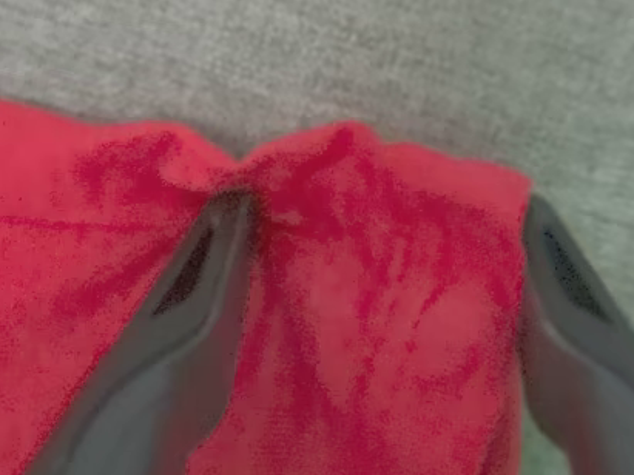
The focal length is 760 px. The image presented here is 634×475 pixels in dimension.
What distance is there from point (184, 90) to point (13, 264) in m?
0.030

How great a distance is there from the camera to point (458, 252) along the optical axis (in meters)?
0.098

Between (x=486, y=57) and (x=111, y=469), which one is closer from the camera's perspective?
(x=111, y=469)

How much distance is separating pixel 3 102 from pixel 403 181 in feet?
0.164

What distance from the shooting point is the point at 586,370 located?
7.8cm

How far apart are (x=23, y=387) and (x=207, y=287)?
1.18 inches

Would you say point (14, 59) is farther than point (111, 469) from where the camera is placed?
Yes

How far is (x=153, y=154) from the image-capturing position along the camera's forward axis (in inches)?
3.76

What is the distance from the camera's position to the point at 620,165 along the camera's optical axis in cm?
9.9

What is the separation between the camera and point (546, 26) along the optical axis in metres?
0.096

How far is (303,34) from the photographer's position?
94mm

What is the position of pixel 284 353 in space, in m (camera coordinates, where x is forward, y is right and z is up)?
(0.102, -0.004, -0.015)

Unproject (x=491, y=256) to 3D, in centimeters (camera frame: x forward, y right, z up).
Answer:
(9.7, 2.2, -0.2)

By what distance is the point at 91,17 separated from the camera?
0.093m

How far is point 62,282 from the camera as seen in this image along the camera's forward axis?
98 millimetres

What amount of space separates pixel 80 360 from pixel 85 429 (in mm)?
27

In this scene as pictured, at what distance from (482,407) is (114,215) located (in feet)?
0.175

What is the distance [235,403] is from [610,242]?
5.4cm

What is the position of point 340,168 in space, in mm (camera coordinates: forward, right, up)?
(97, 3, 9)

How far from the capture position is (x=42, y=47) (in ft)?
0.306
